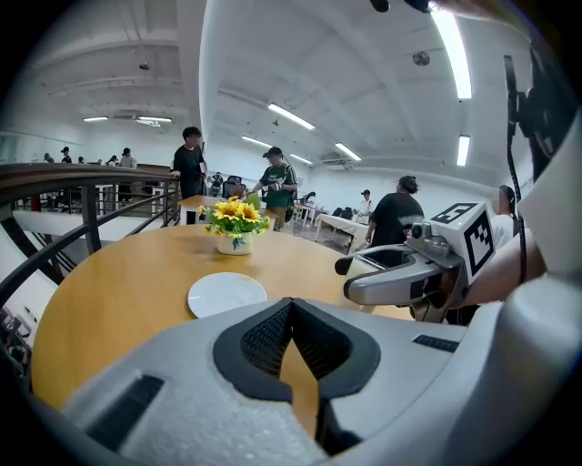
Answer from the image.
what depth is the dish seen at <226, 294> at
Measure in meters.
Around 0.256 meters.

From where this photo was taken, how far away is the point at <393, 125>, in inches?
Around 104.5 inches.

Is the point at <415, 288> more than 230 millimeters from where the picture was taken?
No.

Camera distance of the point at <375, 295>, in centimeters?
Around 10.8 centimeters.

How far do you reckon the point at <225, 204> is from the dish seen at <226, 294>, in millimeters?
Around 286 millimeters.

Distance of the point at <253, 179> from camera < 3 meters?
No.

